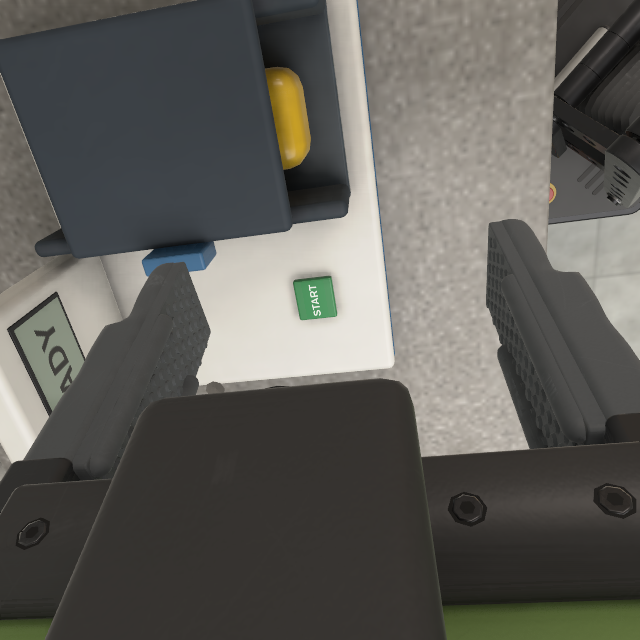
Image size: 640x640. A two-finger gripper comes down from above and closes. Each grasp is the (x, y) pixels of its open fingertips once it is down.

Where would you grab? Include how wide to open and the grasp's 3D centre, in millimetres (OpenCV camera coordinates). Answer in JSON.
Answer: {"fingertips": [[301, 254], [330, 336]], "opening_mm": 78, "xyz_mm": [-3, -19, 423]}

